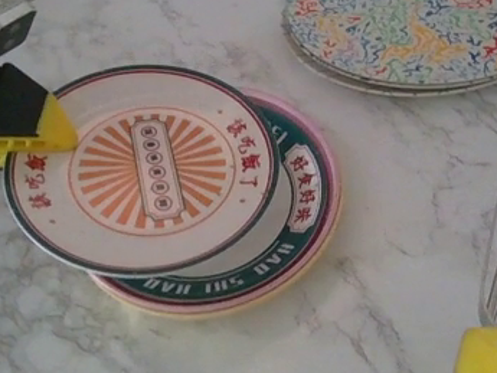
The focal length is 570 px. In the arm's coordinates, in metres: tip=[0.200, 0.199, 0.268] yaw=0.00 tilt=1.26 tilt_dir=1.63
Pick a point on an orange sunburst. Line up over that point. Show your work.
Orange sunburst: at (154, 172)
Spot straight below the gripper: below the picture
Offset right in the picture ≈ -0.070 m
Offset up in the picture ≈ 0.220 m
Picture right, in the arm's axes = (cos(yaw), sin(yaw)) = (cos(0.00), sin(0.00)) = (1.000, 0.000)
Picture up, in the arm's axes = (-sin(yaw), cos(yaw)) = (0.000, 1.000)
Move = offset right × picture right + offset up × picture up = -0.070 × (1.000, 0.000) + 0.220 × (0.000, 1.000) = (-0.070, 0.220) m
Target = tip + move = (0.200, 0.199) + (-0.070, 0.220) = (0.130, 0.419) m
Distance to move = √((-0.070)² + 0.220²) = 0.231 m
Lined up to begin with (within 0.02 m)? 0.231 ≥ 0.02, so no
